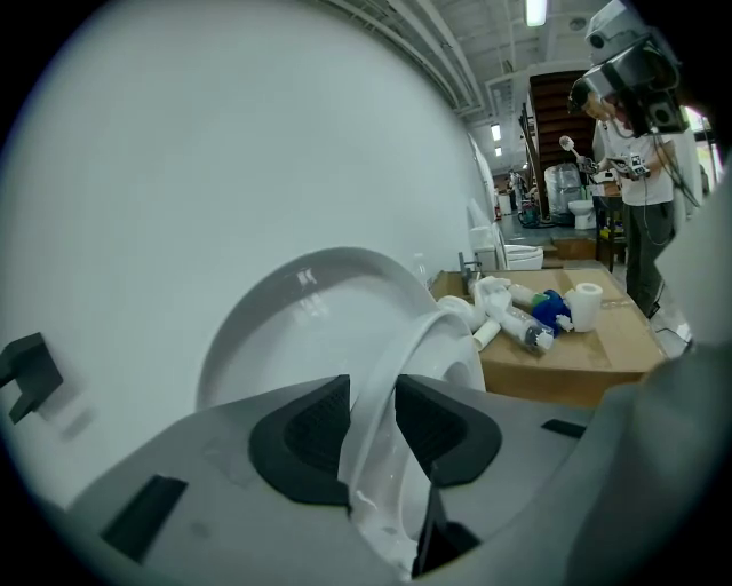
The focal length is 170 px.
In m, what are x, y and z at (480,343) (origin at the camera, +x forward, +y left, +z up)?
(0.358, -0.264, -0.125)

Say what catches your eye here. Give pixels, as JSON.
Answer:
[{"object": "raised white plastic toilet seat", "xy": [446, 355]}]

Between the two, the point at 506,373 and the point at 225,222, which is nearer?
the point at 225,222

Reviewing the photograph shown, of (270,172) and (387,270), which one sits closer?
(387,270)

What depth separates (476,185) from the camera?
6.402ft

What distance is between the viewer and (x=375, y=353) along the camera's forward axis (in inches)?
7.93

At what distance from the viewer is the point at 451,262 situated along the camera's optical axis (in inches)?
39.75

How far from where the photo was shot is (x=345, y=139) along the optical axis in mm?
424

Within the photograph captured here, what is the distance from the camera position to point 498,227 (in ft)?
2.93

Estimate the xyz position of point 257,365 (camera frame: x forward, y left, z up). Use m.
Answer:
(0.109, 0.082, -0.055)

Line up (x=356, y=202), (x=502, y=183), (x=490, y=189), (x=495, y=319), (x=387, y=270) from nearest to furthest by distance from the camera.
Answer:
(x=387, y=270), (x=495, y=319), (x=356, y=202), (x=490, y=189), (x=502, y=183)

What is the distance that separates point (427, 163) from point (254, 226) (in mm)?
980

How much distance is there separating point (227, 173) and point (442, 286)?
0.80 m

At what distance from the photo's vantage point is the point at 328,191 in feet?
1.30

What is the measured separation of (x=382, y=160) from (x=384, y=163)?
13 millimetres

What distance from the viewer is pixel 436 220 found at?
0.86 meters

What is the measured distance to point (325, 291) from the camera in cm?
16.7

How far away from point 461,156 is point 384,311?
225.0 cm
